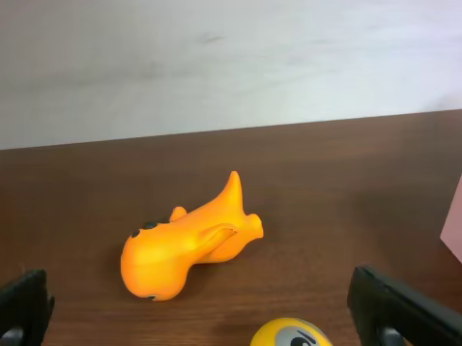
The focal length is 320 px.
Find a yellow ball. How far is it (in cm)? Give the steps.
Location: (286, 331)
Opposite edges: (257, 331), (321, 331)
Span in the image = 321 - 257 = 64 px
Physical span ≈ 4.1 cm
Distance from the camera = focal length · physical span / span in the image = 320 · 4.1 / 64 = 20.5 cm
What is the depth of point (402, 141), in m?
0.496
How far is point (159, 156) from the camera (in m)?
0.560
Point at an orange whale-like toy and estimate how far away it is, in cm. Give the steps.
Location: (205, 235)
Opposite edges: (124, 281), (242, 210)
Span in the image = √((242 - 124)² + (281 - 210)²) = 138 px
Physical span ≈ 12.6 cm
Distance from the camera = focal length · physical span / span in the image = 320 · 12.6 / 138 = 29.2 cm
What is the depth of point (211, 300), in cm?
28.9
